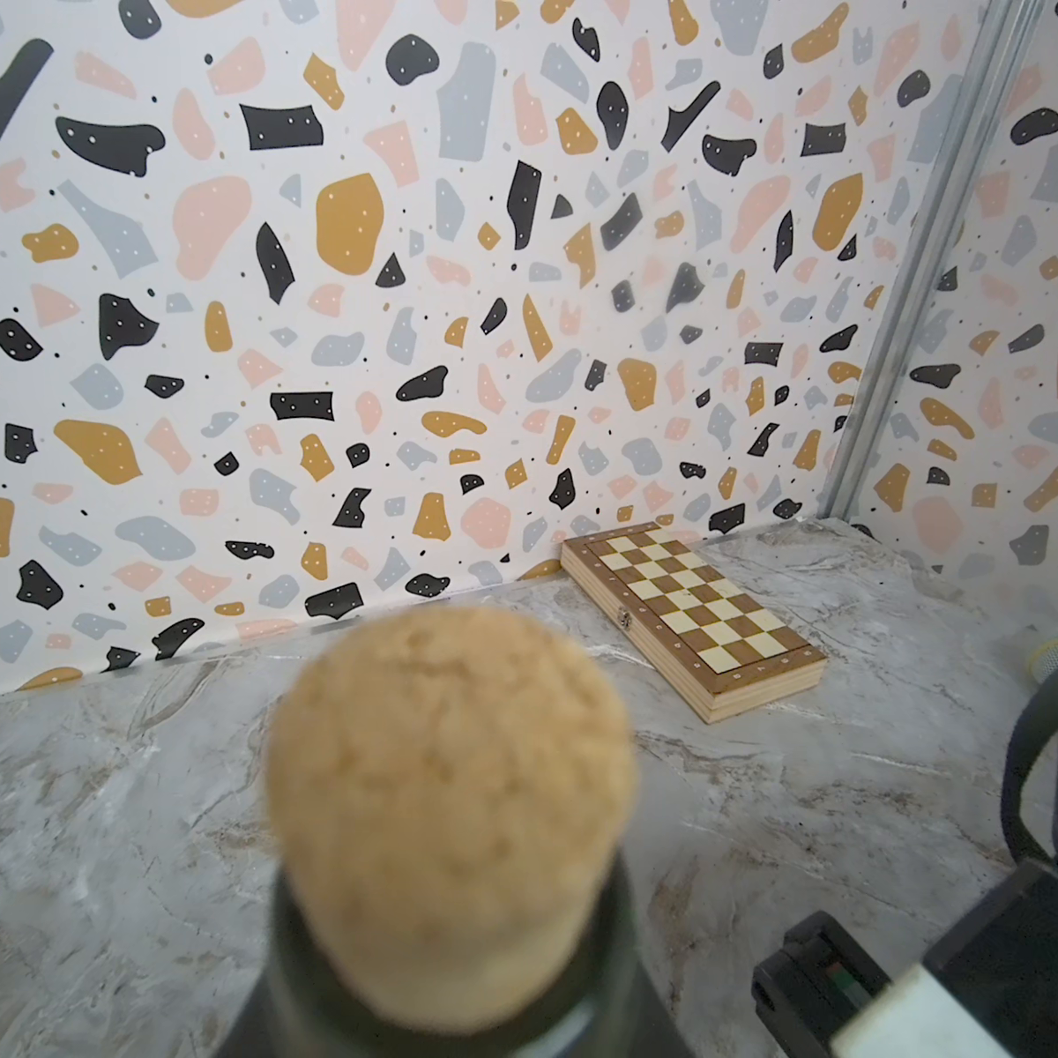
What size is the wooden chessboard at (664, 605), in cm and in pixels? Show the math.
Actual size ≈ 24.2 cm
Endpoints: (582, 537), (777, 698)
Apparent size = √((777 - 582)² + (698 - 537)²) = 253 px
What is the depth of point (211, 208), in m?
0.423
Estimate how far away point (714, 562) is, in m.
0.684
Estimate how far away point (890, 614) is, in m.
0.609
